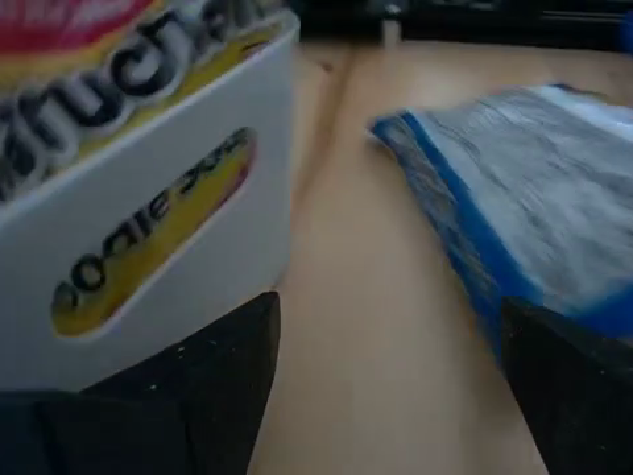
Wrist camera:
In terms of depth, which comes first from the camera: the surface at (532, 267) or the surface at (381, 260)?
the surface at (532, 267)
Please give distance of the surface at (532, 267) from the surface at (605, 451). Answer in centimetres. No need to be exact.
7 centimeters
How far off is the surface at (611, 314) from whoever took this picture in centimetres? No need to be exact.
11 centimeters
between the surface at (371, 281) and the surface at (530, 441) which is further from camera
the surface at (371, 281)
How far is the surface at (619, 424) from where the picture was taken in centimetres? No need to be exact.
6 centimeters
